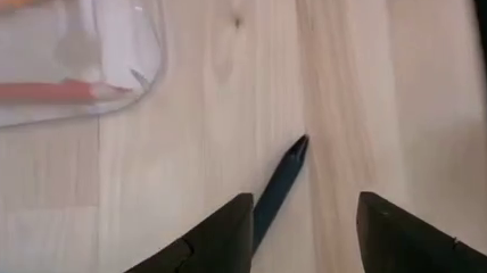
Determine the left-right offset of the black pen from the fingertips.
=> left 0.3 cm
Along the approach vector, what's the offset from the TCP to the black pen?
[a] 6.0 cm [b] 19.5 cm [c] 10.9 cm [d] 3.4 cm
=> a
